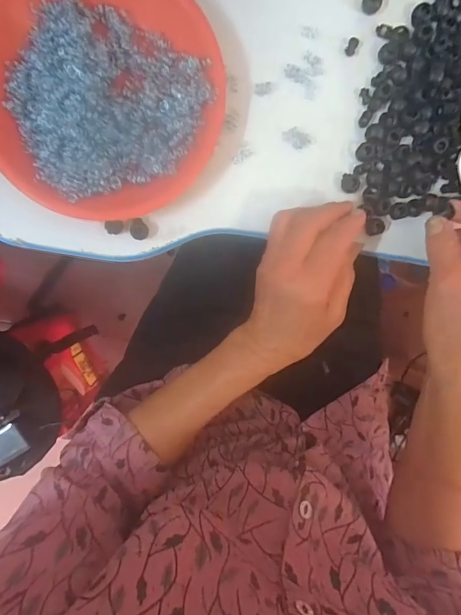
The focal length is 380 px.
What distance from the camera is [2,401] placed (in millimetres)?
606

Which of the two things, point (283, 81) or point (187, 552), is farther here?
point (283, 81)

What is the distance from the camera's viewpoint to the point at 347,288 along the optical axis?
1.050 feet

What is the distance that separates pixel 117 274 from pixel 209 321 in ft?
1.711

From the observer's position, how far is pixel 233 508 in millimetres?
314

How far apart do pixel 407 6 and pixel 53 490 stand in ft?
1.630

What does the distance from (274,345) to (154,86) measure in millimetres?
234

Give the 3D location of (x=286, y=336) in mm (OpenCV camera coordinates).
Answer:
(46, 24, 315)

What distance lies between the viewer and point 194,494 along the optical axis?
31.4 cm

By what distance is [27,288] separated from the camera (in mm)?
992

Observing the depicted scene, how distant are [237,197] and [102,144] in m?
0.119

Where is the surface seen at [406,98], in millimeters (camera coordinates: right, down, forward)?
(148, -177, 337)

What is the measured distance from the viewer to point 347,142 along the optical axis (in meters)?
0.346

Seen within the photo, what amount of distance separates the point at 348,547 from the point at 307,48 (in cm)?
41.6

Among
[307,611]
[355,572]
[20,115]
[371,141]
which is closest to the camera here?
[307,611]

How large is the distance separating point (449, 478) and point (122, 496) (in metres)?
0.274

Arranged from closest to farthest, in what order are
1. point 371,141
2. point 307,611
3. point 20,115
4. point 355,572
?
point 307,611 → point 355,572 → point 20,115 → point 371,141

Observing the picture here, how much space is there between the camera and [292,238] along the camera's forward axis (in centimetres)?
30.6

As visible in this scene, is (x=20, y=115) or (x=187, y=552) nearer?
(x=187, y=552)

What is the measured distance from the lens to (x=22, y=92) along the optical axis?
304 mm

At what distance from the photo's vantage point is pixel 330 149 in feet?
1.136

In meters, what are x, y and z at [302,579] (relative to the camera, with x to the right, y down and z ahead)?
(0.051, 0.194, 0.268)

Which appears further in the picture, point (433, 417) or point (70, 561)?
point (433, 417)
